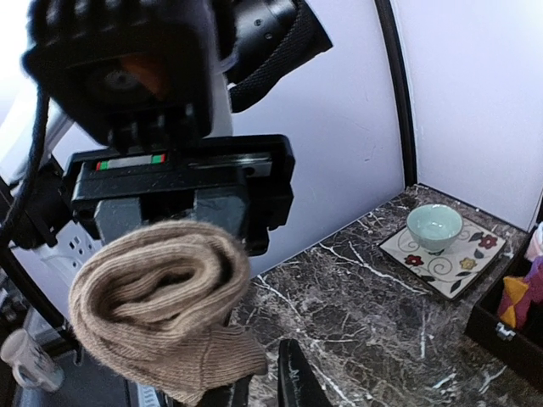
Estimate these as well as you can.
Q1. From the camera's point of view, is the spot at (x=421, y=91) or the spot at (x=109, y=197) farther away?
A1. The spot at (x=421, y=91)

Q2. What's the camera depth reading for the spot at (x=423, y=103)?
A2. Roughly 63.3 centimeters

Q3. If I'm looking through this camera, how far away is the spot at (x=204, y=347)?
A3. Roughly 6.7 centimeters

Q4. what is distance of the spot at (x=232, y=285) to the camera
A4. Roughly 6.8 centimeters

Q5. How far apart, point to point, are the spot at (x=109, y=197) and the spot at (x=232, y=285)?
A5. Roughly 6.2 centimeters

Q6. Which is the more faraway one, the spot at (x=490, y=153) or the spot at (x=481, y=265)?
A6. The spot at (x=490, y=153)

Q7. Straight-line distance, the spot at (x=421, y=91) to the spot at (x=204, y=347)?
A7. Roughly 76.1 centimeters

